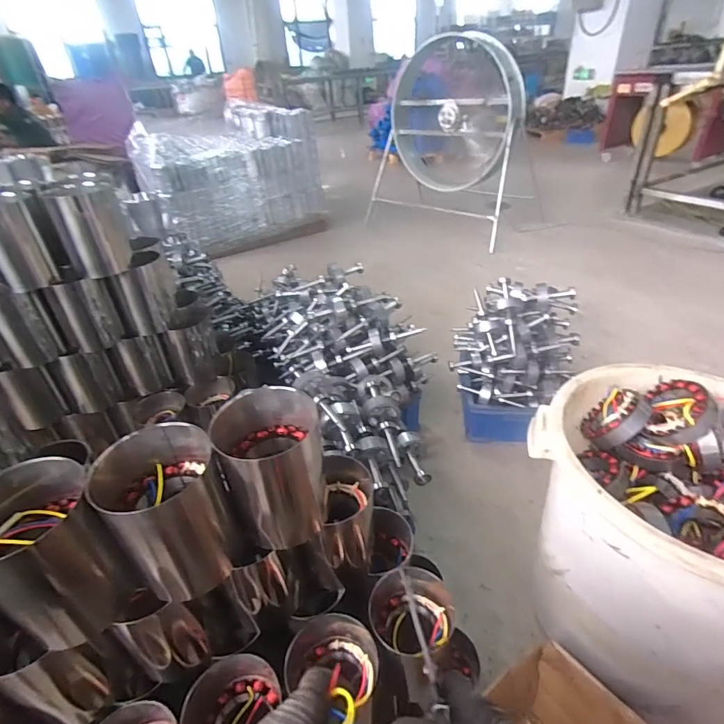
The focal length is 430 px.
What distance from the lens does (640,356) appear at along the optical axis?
64.01 inches

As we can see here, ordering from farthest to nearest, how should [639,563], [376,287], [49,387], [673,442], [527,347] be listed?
[376,287], [527,347], [49,387], [673,442], [639,563]

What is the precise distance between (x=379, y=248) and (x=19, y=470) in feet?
8.050

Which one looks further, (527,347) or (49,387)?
(527,347)

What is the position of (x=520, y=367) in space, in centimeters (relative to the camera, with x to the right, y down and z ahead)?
(42.3, 1.4, 115.3)

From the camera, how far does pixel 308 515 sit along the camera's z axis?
56.4 cm

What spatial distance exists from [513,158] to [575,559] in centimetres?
226.6

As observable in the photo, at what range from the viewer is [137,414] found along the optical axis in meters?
1.041

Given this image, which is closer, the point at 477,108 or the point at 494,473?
the point at 494,473

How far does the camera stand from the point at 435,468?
1.231m

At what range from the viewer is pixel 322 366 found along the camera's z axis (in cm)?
109.3

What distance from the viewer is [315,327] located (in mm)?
1168

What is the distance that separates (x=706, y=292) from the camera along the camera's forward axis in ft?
6.452

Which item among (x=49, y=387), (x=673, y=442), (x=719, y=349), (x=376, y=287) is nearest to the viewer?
(x=673, y=442)

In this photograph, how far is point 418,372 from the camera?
1.229m

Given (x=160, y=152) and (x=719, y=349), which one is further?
(x=160, y=152)

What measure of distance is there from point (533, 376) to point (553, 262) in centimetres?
143.1

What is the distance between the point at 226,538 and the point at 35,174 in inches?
56.28

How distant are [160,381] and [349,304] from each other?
1.691 ft

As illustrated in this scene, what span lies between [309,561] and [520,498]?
68.1cm

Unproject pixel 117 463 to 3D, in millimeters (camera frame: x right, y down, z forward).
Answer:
(-272, 114, 483)

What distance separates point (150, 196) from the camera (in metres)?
1.531

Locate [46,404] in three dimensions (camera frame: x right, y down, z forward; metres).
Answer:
(-0.731, 0.097, 1.004)
